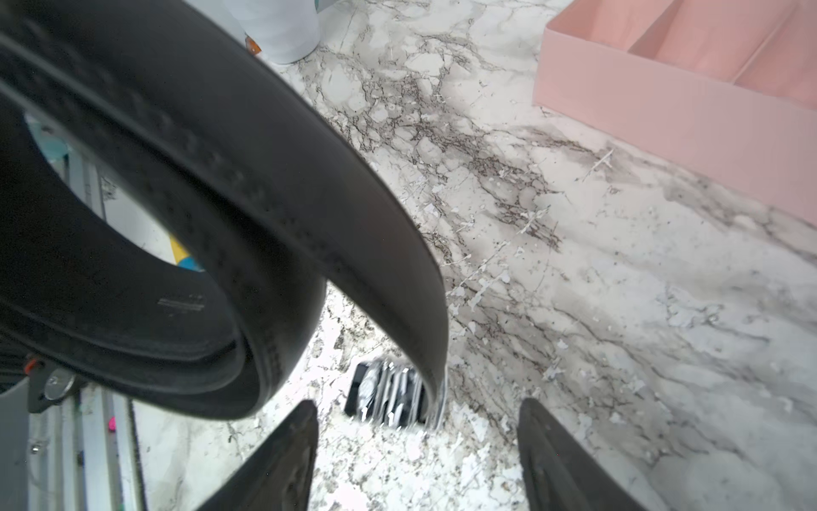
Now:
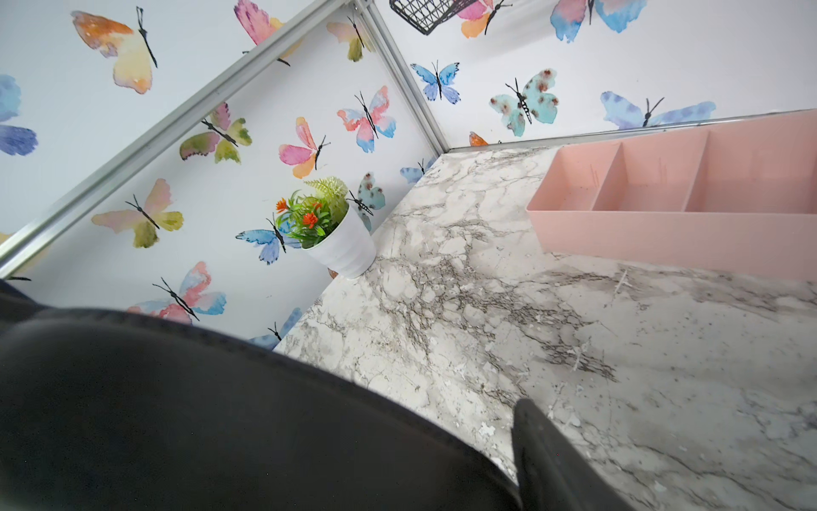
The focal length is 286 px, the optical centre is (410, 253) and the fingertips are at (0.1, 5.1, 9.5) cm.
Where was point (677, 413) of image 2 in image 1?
[603, 291]
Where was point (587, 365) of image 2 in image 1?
[536, 231]
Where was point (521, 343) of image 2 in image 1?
[474, 194]
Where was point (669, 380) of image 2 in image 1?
[609, 262]
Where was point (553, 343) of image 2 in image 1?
[509, 202]
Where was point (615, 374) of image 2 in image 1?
[561, 245]
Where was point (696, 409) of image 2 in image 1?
[621, 291]
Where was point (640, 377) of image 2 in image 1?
[583, 253]
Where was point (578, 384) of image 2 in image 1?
[520, 246]
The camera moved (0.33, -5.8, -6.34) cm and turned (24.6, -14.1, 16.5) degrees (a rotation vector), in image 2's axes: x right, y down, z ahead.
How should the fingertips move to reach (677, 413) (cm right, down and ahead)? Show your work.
Same point in image 1: (603, 291)
Lens distortion: small
Corrected for the turn = (603, 291) rotated by (-24.6, 14.1, -16.5) degrees = (795, 362)
Shift in x = 795 - 677 = 118 px
Pixels from centre = 795 - 410 = 385 px
Depth = (focal length * move right - pixels from centre * move ahead) / shift = (286 * 0.33 - 385 * (-6.34)) / 118 = (94.38 - (-2440.9)) / 118 = 2535.28 / 118 = 21.5 cm
Right of the camera ≈ 20.1 cm
Down from the camera ≈ 11.3 cm
Offset = (right, down, depth) - fingertips = (20.1, 11.3, 21.5) - (0.1, 5.1, 9.5) = (20.0, 6.2, 12.0) cm
Would the fingertips close on that exact spot? no
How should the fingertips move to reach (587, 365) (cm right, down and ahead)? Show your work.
Same point in image 1: (536, 231)
Lens distortion: small
Corrected for the turn = (536, 231) rotated by (-24.6, 14.1, -16.5) degrees = (644, 308)
Shift in x = 644 - 587 = 57 px
Pixels from centre = 644 - 410 = 234 px
Depth = (focal length * move right - pixels from centre * move ahead) / shift = (286 * 0.33 - 234 * (-6.34)) / 57 = (94.38 - (-1483.56)) / 57 = 1577.94 / 57 = 27.7 cm
Right of the camera ≈ 17.1 cm
Down from the camera ≈ 10.1 cm
Offset = (right, down, depth) - fingertips = (17.1, 10.1, 27.7) - (0.1, 5.1, 9.5) = (17.0, 5.0, 18.2) cm
Would the fingertips close on that exact spot? no
